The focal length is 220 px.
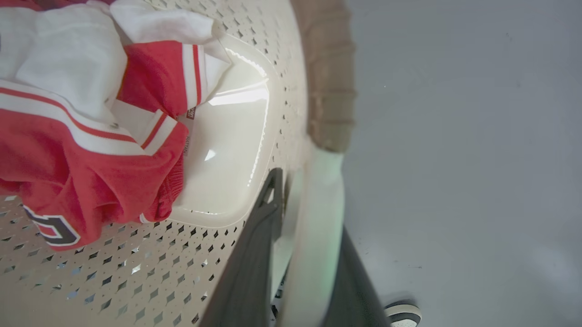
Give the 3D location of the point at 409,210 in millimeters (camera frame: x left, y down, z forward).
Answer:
(-194, 79, 359)

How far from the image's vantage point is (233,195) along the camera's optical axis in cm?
25.8

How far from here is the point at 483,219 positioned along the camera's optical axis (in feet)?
1.180

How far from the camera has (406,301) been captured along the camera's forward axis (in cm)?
42.7

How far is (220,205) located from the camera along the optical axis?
25.9 cm

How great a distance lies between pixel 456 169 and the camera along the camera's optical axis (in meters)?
0.335

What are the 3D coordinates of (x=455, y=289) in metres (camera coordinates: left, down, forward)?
(-0.315, 0.243, 0.412)

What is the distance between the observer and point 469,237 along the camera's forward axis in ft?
1.220

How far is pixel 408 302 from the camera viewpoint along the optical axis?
0.428 metres

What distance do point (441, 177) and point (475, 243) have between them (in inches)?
5.93

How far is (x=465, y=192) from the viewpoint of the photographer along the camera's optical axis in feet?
1.136

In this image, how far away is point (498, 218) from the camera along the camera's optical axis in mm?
360

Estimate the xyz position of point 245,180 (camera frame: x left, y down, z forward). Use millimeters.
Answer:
(50, 22, 256)
